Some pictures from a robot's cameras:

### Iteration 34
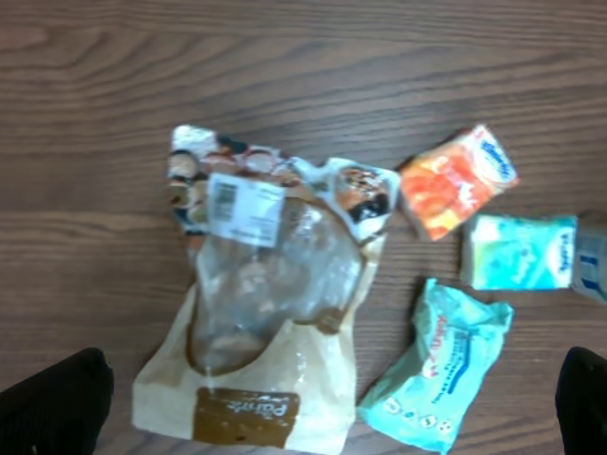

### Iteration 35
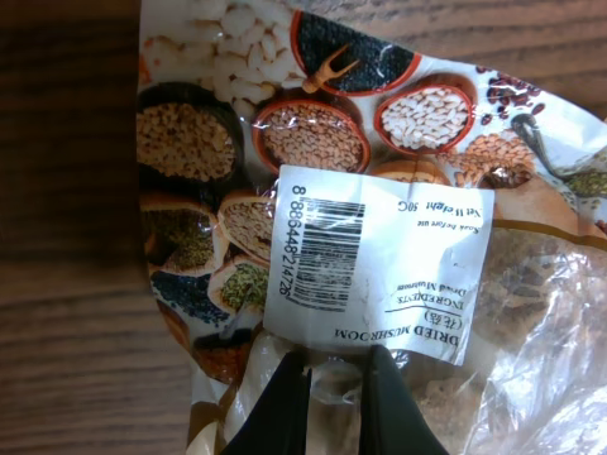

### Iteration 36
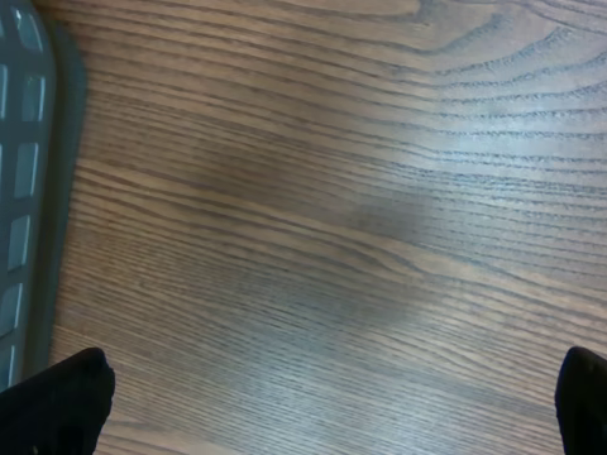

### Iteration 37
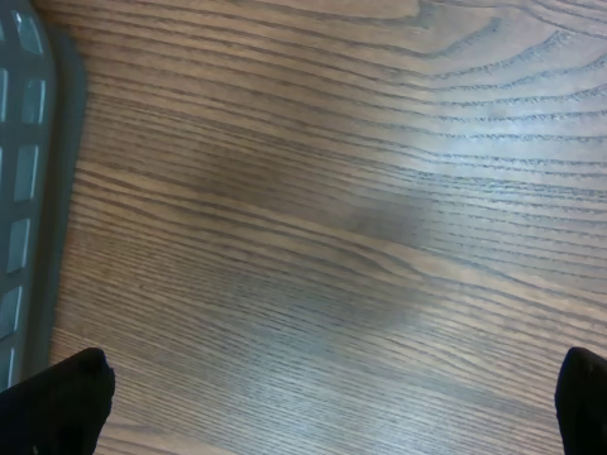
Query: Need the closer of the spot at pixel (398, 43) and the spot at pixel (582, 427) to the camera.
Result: spot at pixel (582, 427)
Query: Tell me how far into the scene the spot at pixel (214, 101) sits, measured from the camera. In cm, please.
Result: 22.6
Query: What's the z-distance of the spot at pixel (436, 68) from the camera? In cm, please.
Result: 20.5
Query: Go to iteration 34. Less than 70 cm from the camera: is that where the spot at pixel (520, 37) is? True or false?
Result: true
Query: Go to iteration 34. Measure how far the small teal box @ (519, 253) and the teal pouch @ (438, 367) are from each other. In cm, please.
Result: 9.5
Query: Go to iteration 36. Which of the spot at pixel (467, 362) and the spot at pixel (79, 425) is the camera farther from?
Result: spot at pixel (467, 362)
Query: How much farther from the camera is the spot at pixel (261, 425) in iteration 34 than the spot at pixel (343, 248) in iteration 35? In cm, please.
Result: 20.6
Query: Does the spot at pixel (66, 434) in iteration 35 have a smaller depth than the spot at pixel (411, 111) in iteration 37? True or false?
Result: true
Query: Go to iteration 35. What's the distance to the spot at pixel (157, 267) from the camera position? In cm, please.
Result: 8.4
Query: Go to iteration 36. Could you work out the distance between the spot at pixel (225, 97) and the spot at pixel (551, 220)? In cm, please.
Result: 18.5
